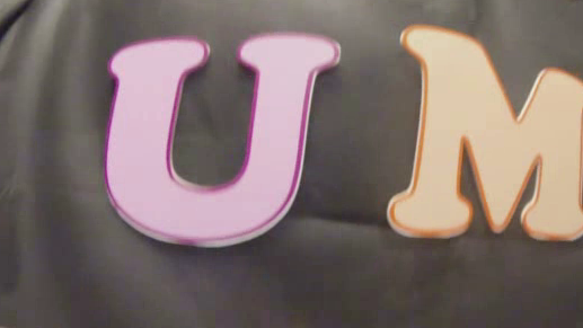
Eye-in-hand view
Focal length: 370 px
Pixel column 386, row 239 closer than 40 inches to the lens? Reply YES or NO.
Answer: YES
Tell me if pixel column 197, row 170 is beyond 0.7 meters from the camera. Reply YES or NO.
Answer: NO
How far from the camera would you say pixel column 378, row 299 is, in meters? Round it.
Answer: 0.42
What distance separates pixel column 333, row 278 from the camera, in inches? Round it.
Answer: 17
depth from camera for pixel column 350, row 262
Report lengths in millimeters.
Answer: 433
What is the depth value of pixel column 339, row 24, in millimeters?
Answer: 508
